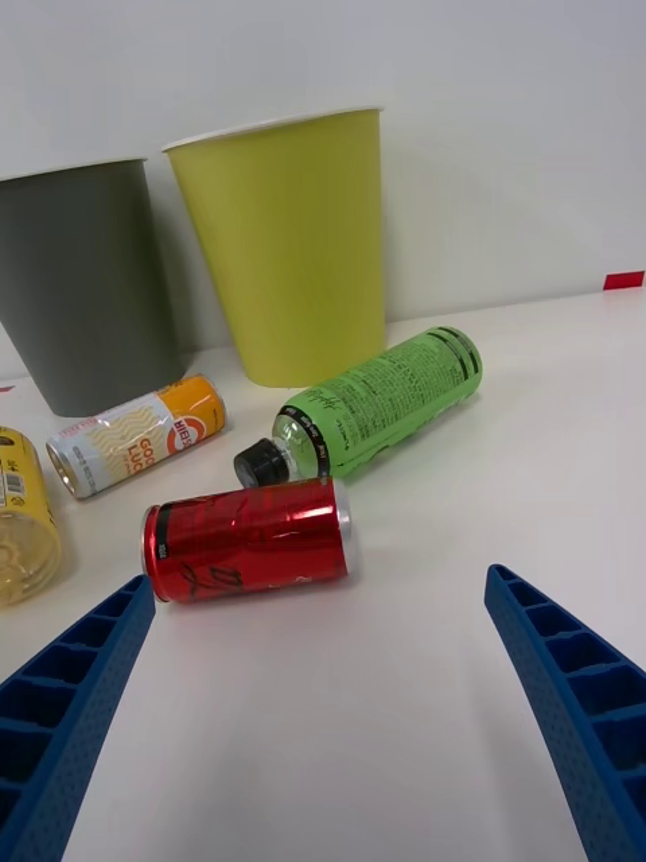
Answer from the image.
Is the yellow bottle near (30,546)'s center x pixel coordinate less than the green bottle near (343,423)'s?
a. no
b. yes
b.
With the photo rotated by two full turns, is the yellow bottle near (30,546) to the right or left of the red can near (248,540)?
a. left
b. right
a.
